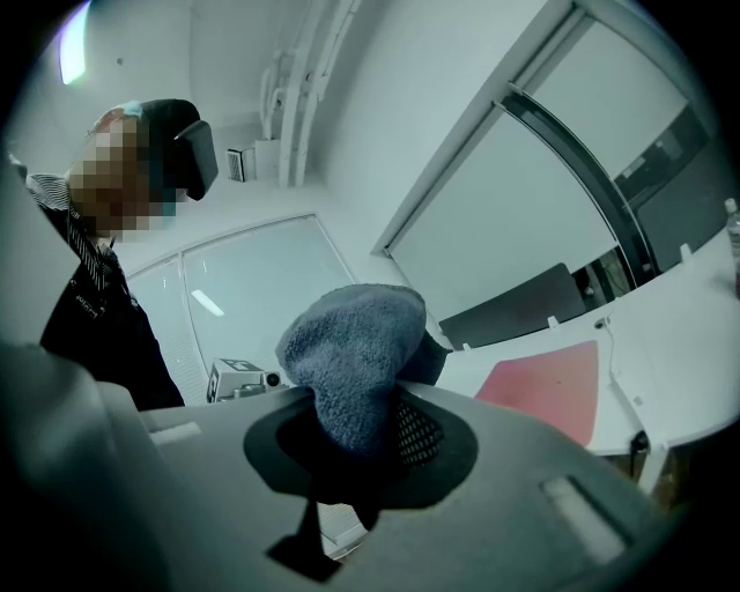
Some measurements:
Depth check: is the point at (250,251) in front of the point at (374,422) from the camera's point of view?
No.
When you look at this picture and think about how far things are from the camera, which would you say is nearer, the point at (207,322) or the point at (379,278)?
The point at (207,322) is in front.
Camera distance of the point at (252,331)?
It's about 91.2 centimeters away.
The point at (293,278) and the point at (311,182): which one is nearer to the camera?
The point at (293,278) is nearer the lens.
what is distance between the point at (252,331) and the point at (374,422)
That's roughly 109.7 centimeters.
